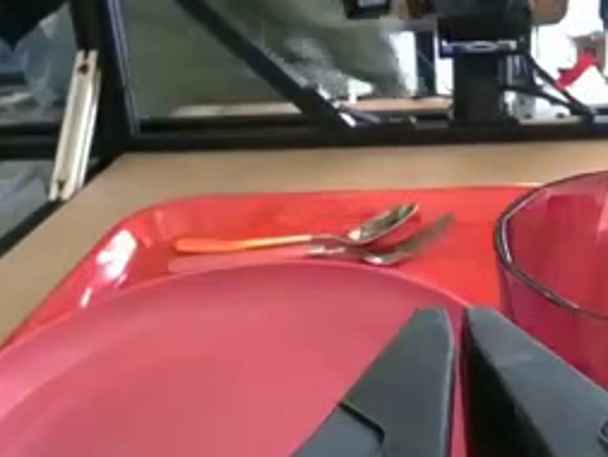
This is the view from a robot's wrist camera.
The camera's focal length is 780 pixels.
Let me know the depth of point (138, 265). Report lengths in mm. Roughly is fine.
about 549 mm
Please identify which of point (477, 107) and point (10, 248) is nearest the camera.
point (10, 248)
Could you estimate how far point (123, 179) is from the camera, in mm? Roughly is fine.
about 770 mm
